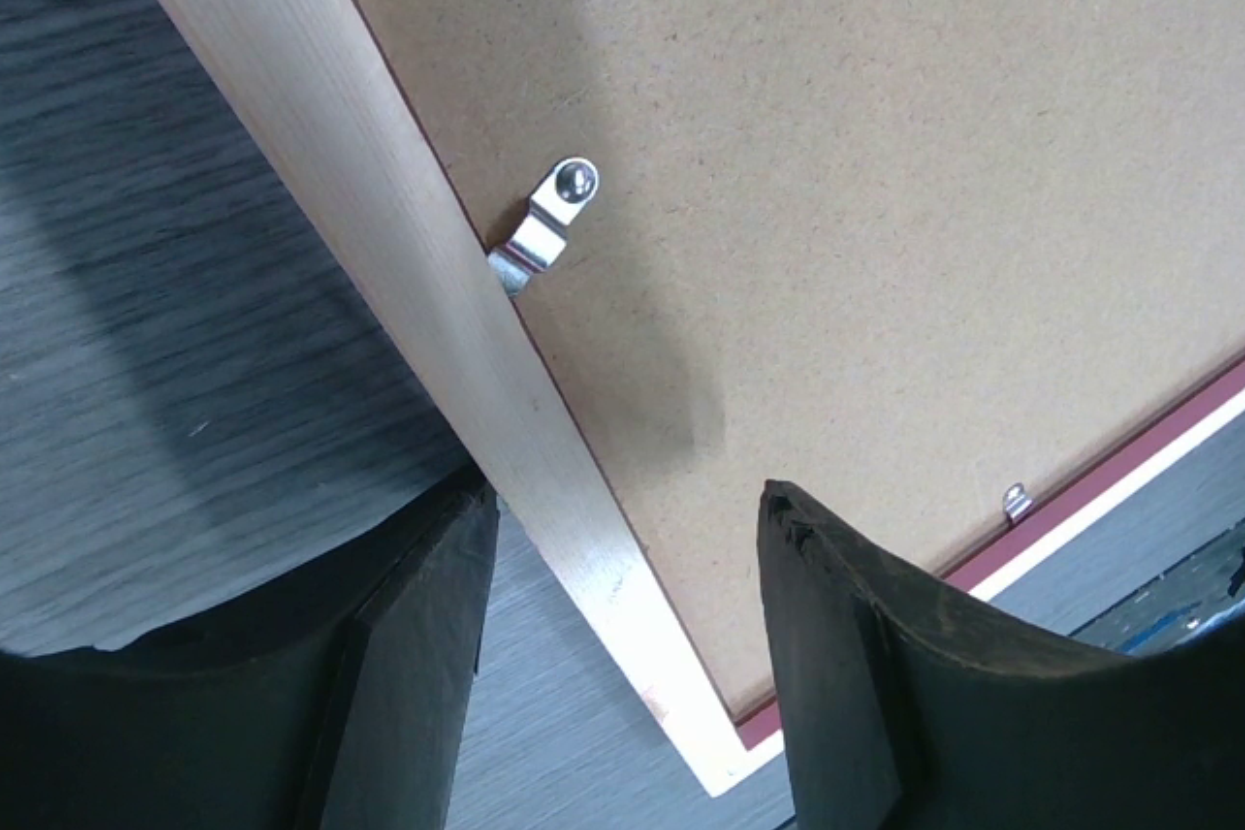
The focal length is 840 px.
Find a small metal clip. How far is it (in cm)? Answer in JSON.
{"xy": [563, 194], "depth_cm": 12.2}
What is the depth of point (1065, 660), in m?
0.067
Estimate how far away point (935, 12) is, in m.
0.135
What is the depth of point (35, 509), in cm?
11.4
